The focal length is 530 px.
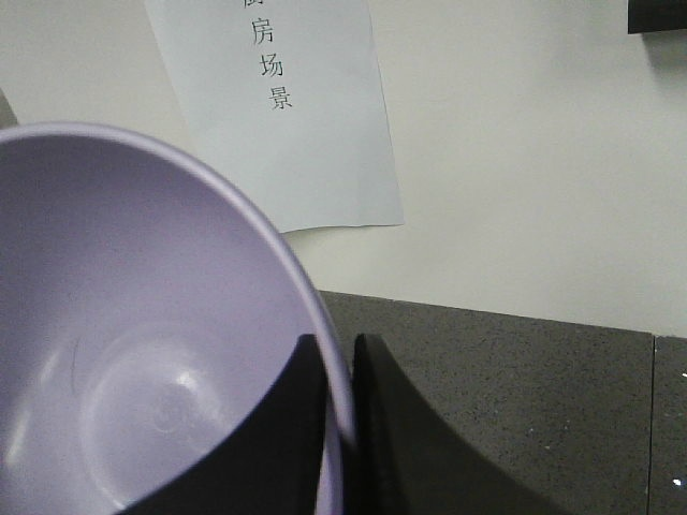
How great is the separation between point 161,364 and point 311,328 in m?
0.054

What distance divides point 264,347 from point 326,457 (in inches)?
2.93

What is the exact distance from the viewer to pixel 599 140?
1.462 feet

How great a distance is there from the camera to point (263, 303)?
140 mm

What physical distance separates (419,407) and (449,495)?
0.082 ft

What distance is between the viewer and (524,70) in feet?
1.453

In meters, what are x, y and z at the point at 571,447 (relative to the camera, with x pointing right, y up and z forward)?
(0.189, -0.174, 0.448)

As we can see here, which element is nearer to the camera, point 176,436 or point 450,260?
point 176,436

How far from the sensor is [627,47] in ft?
1.306

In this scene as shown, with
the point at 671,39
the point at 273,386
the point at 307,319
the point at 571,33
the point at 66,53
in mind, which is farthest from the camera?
the point at 66,53

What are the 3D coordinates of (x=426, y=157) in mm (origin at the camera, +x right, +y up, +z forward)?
(82, 81, 532)

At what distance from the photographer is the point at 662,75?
39.7 cm

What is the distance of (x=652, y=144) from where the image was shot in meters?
0.428

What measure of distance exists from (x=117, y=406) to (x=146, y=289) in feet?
0.118

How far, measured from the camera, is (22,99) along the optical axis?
786 millimetres

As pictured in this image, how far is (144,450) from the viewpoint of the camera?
0.153 metres

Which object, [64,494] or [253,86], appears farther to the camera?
[253,86]

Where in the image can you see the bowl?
(129,354)
